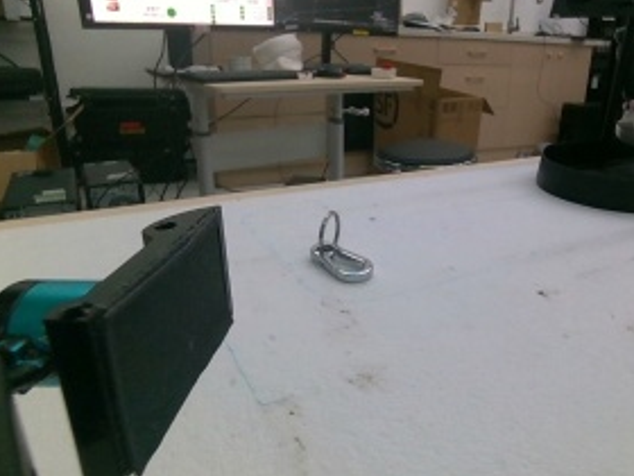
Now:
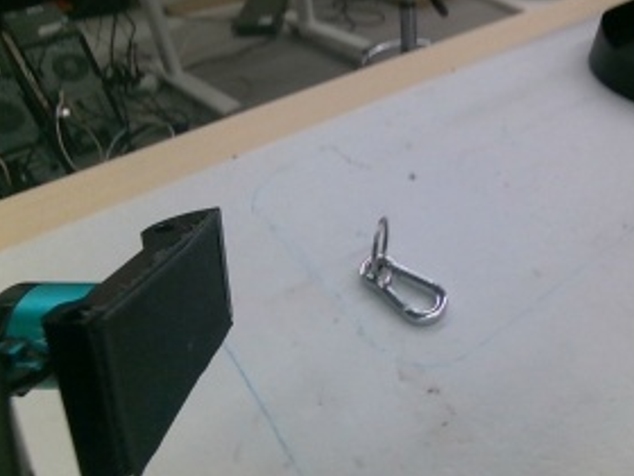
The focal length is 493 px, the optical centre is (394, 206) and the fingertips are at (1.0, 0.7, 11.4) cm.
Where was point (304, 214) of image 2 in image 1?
[280, 227]
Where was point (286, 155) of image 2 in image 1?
[278, 201]
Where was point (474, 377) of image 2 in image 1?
[380, 308]
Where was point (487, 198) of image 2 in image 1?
[427, 231]
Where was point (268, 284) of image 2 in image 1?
[238, 255]
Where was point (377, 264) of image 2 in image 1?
[324, 247]
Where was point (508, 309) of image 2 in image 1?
[420, 281]
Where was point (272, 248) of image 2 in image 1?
[249, 240]
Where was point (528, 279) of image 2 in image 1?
[443, 270]
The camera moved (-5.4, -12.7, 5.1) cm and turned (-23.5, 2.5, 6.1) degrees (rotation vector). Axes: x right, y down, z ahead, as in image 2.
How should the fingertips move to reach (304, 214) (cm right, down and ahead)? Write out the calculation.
Same point in image 1: (280, 227)
Lens distortion: small
Without the rotation = (280, 227) rotated by (23.5, -2.5, -6.1) degrees = (240, 30)
Parallax in y = 30 − 214 = -184 px
Pixels from centre = 30 − 206 = -176 px
Depth = (focal length × move down − pixels from centre × move ahead) / parallax = (493 × (-12.7) − (-176) × 5.1) / (-184) = (-6261.1 − (-897.6)) / (-184) = -5363.5 / (-184) = 29.1 cm
Right of the camera = (x − centre x) × depth / focal length = (304 − 394) × 29.1 / 493 = -5.3 cm
Down from the camera = (y − centre y) × depth / focal length = (214 − 206) × 29.1 / 493 = 0.5 cm
From the fingertips = (right, down, depth) − fingertips = (-5.3, 0.5, 29.1) − (1.0, 0.7, 11.4) = (-6.3, -0.2, 17.7) cm
Between the fingers? no
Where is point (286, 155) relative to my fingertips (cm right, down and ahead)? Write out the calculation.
Same point in image 1: (278, 201)
Lens distortion: small
Without the rotation = (278, 201) rotated by (23.5, -2.5, -6.1) degrees = (232, 0)
Parallax in y = 0 − 155 = -155 px
Pixels from centre = 0 − 206 = -206 px
Depth = (focal length × move down − pixels from centre × move ahead) / parallax = (493 × (-12.7) − (-206) × 5.1) / (-155) = (-6261.1 − (-1050.6)) / (-155) = -5210.5 / (-155) = 33.6 cm
Right of the camera = (x − centre x) × depth / focal length = (286 − 394) × 33.6 / 493 = -7.4 cm
Down from the camera = (y − centre y) × depth / focal length = (155 − 206) × 33.6 / 493 = -3.5 cm
From the fingertips = (right, down, depth) − fingertips = (-7.4, -3.5, 33.6) − (1.0, 0.7, 11.4) = (-8.4, -4.2, 22.2) cm
Between the fingers? no
